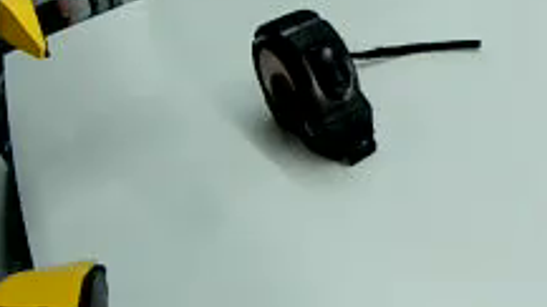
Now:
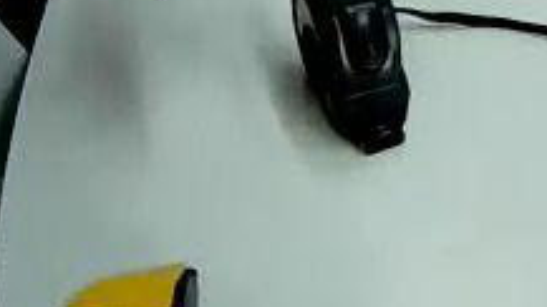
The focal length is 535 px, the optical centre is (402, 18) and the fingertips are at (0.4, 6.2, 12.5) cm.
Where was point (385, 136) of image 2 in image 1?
[364, 146]
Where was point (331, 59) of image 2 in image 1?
[306, 93]
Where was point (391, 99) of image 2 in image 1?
[360, 116]
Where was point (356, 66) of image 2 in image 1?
[329, 94]
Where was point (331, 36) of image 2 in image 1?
[303, 75]
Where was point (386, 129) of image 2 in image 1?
[364, 140]
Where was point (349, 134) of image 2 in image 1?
[329, 153]
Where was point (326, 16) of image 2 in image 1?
[296, 60]
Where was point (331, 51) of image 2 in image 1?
[305, 87]
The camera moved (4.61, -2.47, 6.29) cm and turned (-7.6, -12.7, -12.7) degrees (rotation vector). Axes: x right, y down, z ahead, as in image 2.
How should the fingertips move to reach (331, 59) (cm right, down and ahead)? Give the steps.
Match in image 1: (306, 93)
Lens distortion: small
With the camera's turn undone = (306, 93) rotated by (7.6, 12.7, 12.7) degrees = (419, 12)
Shift in x = 419 - 331 = 88 px
Pixels from centre = 419 - 402 = 17 px
Depth = (focal length * move right - pixels from centre * move ahead) / shift = (535 * 4.61 - 17 * 6.29) / 88 = (2466.35 - 106.93) / 88 = 2359.42 / 88 = 26.8 cm
Right of the camera = (x - centre x) * depth / focal length = (331 - 402) * 26.8 / 535 = -3.6 cm
Down from the camera = (y - centre y) * depth / focal length = (59 - 18) * 26.8 / 535 = 2.1 cm
Offset = (right, down, depth) - fingertips = (-3.6, 2.1, 26.8) - (0.4, 6.2, 12.5) = (-4.0, -4.1, 14.3) cm
Between the fingers? no
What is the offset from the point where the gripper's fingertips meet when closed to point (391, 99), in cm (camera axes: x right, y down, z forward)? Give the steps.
Match in image 1: (360, 116)
Lens distortion: small
With the camera's turn undone = (360, 116) rotated by (7.6, 12.7, 12.7) degrees = (466, 46)
Shift in x = 466 - 391 = 75 px
Pixels from centre = 466 - 402 = 64 px
Depth = (focal length * move right - pixels from centre * move ahead) / shift = (535 * 4.61 - 64 * 6.29) / 75 = (2466.35 - 402.56) / 75 = 2063.79 / 75 = 27.5 cm
Right of the camera = (x - centre x) * depth / focal length = (391 - 402) * 27.5 / 535 = -0.6 cm
Down from the camera = (y - centre y) * depth / focal length = (99 - 18) * 27.5 / 535 = 4.2 cm
Offset = (right, down, depth) - fingertips = (-0.6, 4.2, 27.5) - (0.4, 6.2, 12.5) = (-1.0, -2.0, 15.0) cm
Between the fingers? no
